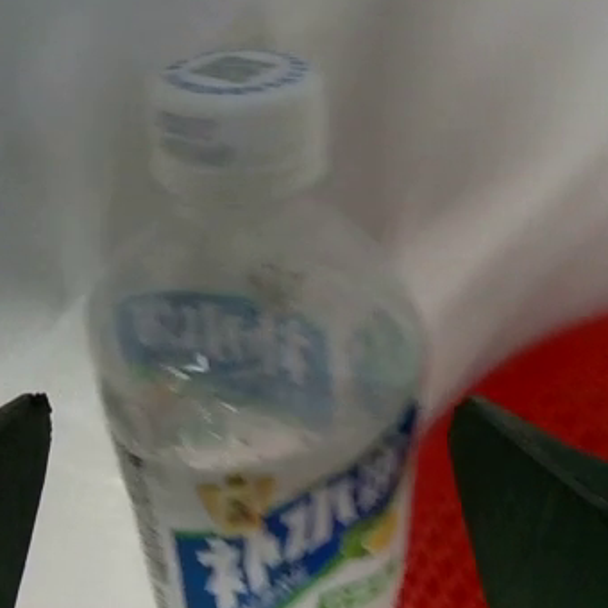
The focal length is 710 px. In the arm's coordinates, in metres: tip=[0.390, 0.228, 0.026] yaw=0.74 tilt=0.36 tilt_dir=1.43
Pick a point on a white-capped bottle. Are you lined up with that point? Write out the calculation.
White-capped bottle: at (256, 337)
Spot straight below the gripper: (246, 413)
Gap right in the image ≈ 0.000 m
Gap up in the image ≈ 0.027 m
Image right, in the arm's axes = (cos(yaw), sin(yaw)) = (cos(0.74), sin(0.74)) = (0.738, 0.674)
Image up, in the arm's axes = (-sin(yaw), cos(yaw)) = (-0.674, 0.738)
Move = gap right × image right + gap up × image up = 0.000 × (0.738, 0.674) + 0.027 × (-0.674, 0.738) = (-0.018, 0.020) m
Target = tip + move = (0.390, 0.228) + (-0.018, 0.020) = (0.372, 0.248) m
Distance to move = √((-0.018)² + 0.020²) = 0.027 m
Lined up (within 0.02 m)? 0.027 ≥ 0.02, so no
